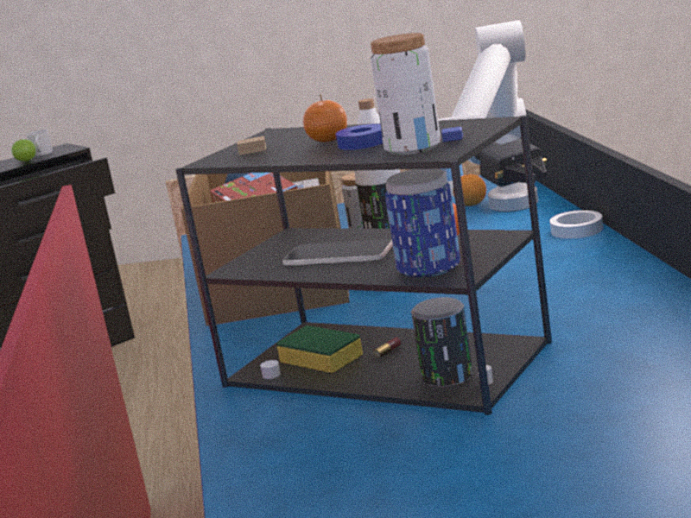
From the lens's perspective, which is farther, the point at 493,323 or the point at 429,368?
the point at 493,323

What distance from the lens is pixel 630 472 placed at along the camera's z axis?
1.257m

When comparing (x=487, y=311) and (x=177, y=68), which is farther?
(x=177, y=68)

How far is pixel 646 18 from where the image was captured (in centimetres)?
424.1

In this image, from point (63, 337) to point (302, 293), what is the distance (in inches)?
17.05

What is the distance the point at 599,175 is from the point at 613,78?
7.756ft

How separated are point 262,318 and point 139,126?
2916 millimetres

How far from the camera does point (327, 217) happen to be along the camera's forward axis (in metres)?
1.896

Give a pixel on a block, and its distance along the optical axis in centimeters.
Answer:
(452, 134), 145.2 centimeters

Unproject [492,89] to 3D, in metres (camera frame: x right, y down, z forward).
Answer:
(0.280, -0.323, 2.078)

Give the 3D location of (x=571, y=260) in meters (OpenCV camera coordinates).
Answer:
(0.407, 0.002, 1.969)

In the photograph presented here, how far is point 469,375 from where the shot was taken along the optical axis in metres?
1.535

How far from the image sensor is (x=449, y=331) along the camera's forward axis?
1499 mm

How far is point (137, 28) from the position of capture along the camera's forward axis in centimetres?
454.5

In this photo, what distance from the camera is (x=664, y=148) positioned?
439.5 centimetres

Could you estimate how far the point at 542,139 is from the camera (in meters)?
2.412

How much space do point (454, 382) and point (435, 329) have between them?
84mm

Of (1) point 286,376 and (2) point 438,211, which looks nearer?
(2) point 438,211

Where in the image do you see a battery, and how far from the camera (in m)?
(387, 347), 1.671 m
